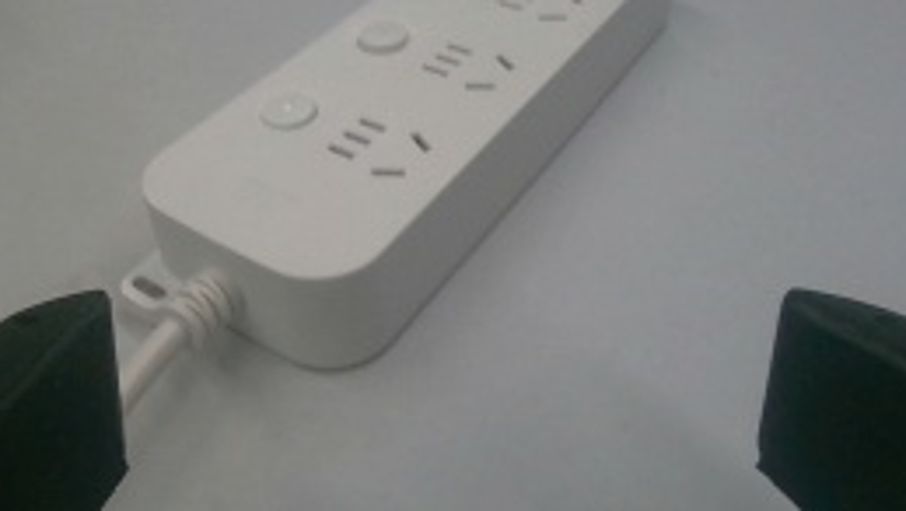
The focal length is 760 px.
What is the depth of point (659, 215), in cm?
20.9
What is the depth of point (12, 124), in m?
0.26
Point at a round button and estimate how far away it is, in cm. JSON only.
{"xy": [288, 113], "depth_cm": 19.6}
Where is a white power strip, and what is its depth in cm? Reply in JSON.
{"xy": [334, 190], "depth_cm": 17.5}
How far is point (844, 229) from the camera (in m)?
0.20
